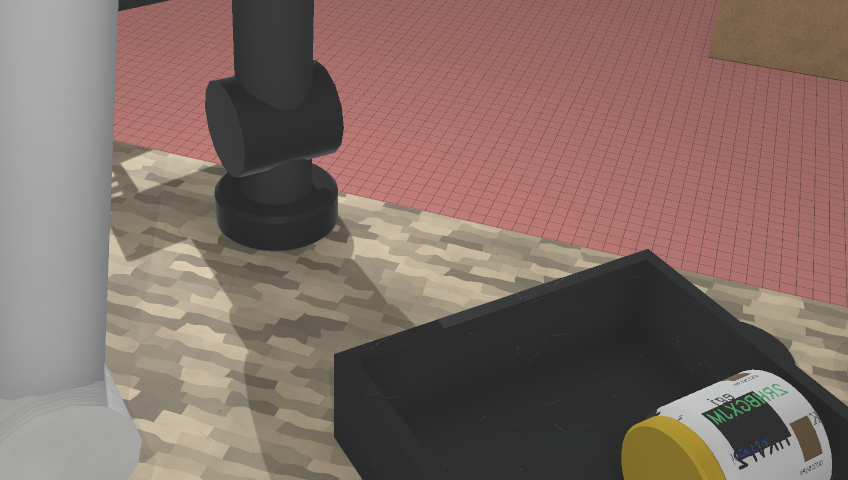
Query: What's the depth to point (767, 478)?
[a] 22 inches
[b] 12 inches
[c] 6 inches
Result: a
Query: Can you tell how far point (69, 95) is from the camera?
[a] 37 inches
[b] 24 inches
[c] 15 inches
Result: c
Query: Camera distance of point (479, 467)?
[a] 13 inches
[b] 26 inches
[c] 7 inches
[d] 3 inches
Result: b
